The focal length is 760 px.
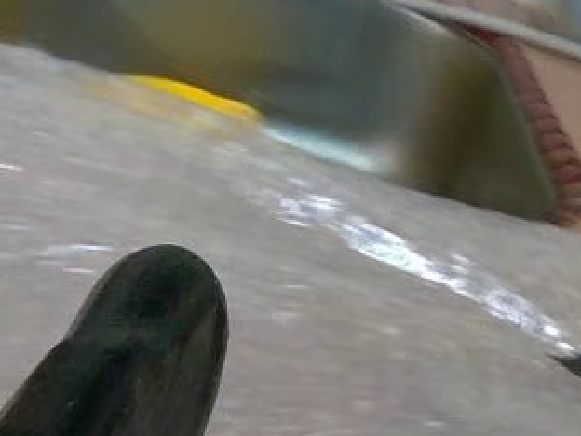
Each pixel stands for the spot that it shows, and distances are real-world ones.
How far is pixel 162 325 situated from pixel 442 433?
12.2 cm

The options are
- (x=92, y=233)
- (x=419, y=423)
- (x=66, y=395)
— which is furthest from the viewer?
(x=92, y=233)

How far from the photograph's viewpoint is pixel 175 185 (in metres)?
0.241

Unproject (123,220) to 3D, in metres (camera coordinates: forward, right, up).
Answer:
(0.222, -0.046, -0.001)

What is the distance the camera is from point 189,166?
0.251 m

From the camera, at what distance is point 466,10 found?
0.570 m

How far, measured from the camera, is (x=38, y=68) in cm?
28.1

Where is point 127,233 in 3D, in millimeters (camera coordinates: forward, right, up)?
(218, -44, -5)

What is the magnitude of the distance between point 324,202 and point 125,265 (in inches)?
6.46

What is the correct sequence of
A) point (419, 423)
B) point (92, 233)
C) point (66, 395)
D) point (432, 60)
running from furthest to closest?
point (432, 60) > point (92, 233) > point (419, 423) > point (66, 395)

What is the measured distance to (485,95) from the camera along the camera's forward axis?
53.9 cm

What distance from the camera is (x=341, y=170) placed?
28.2cm

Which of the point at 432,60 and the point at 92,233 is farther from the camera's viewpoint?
the point at 432,60

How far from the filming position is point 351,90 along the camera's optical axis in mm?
621

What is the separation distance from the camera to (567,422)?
7.79 inches

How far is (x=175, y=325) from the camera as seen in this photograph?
0.276 ft

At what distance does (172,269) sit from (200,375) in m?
0.014

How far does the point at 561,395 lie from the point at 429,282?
0.055 meters

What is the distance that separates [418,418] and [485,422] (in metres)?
0.019

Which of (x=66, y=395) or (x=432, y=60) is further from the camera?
(x=432, y=60)

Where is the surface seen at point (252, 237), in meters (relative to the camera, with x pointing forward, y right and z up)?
(0.231, -0.011, -0.006)

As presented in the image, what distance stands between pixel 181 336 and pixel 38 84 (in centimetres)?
20.9

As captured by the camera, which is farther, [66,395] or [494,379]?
[494,379]
